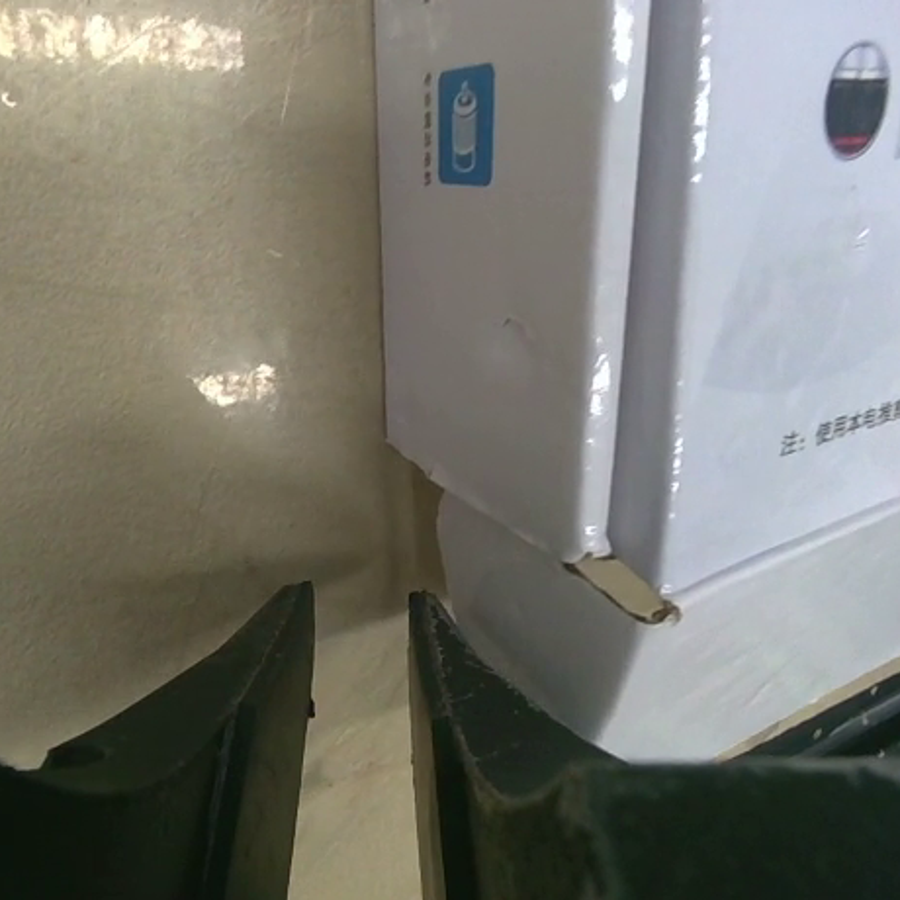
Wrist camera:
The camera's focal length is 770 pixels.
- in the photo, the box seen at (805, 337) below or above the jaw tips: Above.
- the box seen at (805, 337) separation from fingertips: 89 mm.
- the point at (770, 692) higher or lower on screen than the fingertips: Lower.
